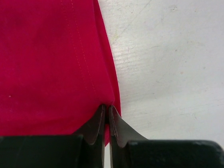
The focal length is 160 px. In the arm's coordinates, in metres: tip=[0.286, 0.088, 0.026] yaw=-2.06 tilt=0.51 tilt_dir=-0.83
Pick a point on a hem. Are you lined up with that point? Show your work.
Hem: pixel (80, 51)
Going straight down, the gripper lands at: (105, 103)
Gap right in the picture ~ -0.021 m
Gap up in the picture ~ 0.052 m
Picture right, in the arm's axes = (cos(yaw), sin(yaw)) = (cos(-2.06), sin(-2.06)) = (-0.470, -0.883)
Picture up, in the arm's axes = (-sin(yaw), cos(yaw)) = (0.883, -0.470)
Move = gap right * picture right + gap up * picture up = -0.021 * (-0.470, -0.883) + 0.052 * (0.883, -0.470) = (0.056, -0.006) m
New position = tip + move = (0.286, 0.088) + (0.056, -0.006) = (0.342, 0.082) m
Distance to move = sqrt(0.056**2 + (-0.006)**2) = 0.056 m
Lined up (within 0.02 m)? 0.056 >= 0.02, so no
